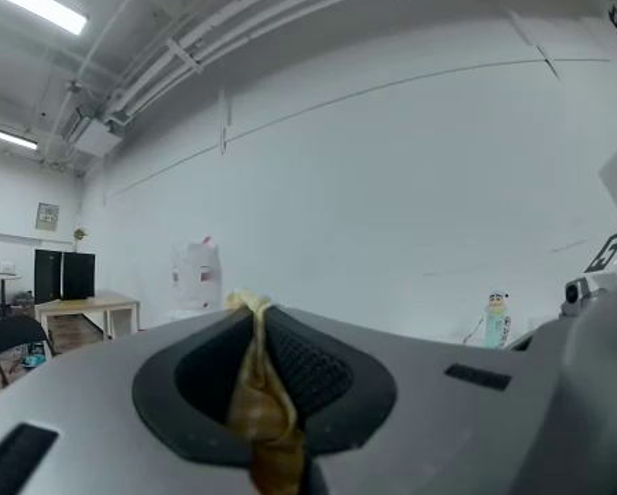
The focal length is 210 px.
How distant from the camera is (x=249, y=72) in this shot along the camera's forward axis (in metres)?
1.41

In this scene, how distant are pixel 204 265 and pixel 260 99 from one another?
1.36 meters

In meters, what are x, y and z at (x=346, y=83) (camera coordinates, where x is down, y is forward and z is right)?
(-1.068, 1.155, 0.310)

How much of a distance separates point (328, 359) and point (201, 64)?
6.561 feet

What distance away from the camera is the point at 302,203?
4.076ft

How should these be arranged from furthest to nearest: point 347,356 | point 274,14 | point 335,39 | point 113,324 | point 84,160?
point 84,160, point 113,324, point 335,39, point 274,14, point 347,356

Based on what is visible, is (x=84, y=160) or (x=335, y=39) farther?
(x=84, y=160)

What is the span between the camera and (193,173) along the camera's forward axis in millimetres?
1555

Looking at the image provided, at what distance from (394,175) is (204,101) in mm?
1880

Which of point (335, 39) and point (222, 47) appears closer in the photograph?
point (222, 47)

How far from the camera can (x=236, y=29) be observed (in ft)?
2.96

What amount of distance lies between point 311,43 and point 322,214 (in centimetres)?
144.1

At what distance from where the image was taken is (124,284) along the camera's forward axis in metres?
1.88

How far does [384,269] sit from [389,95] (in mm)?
1018

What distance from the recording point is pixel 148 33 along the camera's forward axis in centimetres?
108.9

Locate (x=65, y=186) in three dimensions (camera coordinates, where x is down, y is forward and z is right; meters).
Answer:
(-1.047, 2.391, -5.036)

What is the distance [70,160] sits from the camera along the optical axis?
87.00 inches

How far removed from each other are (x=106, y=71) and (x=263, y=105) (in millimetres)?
2240

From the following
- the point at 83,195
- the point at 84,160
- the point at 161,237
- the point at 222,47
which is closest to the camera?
the point at 222,47

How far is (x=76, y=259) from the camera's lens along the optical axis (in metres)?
1.30

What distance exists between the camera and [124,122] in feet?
4.86

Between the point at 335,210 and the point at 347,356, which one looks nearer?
the point at 347,356

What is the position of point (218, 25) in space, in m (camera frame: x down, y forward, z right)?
(-1.510, 0.837, -0.530)
